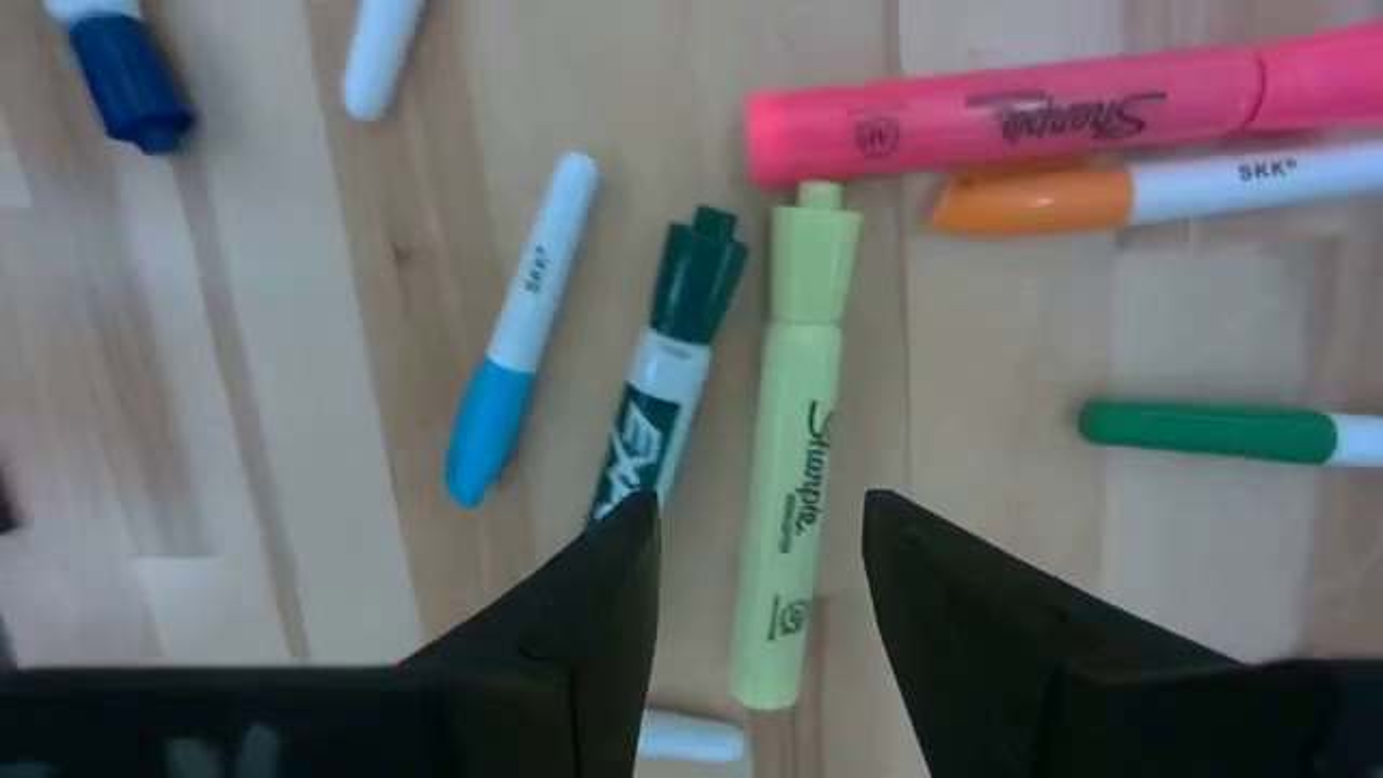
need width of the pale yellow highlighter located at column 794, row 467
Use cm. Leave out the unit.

1.7

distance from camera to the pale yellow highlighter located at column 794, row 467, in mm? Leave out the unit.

153

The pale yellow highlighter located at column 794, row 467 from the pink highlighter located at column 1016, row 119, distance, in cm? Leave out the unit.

8.1

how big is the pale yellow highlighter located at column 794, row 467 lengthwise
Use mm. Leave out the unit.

122

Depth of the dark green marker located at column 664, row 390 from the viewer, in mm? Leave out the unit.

154

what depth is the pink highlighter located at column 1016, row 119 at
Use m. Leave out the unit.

0.133

